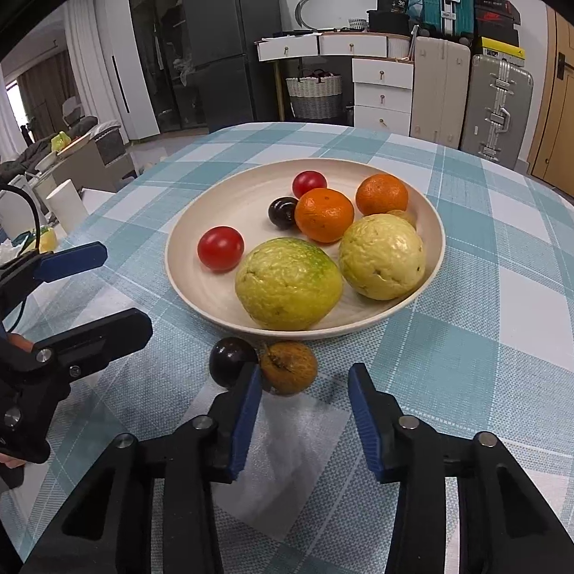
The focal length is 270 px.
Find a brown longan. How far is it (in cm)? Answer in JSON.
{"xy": [289, 365], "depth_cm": 12.1}
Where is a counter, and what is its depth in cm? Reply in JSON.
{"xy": [512, 336], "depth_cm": 14.4}
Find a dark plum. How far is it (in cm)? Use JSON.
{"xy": [231, 361], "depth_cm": 12.5}
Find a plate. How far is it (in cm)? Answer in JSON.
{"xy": [203, 287], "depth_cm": 17.8}
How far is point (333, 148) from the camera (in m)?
0.337
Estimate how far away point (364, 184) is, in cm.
19.7
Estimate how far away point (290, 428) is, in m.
0.127
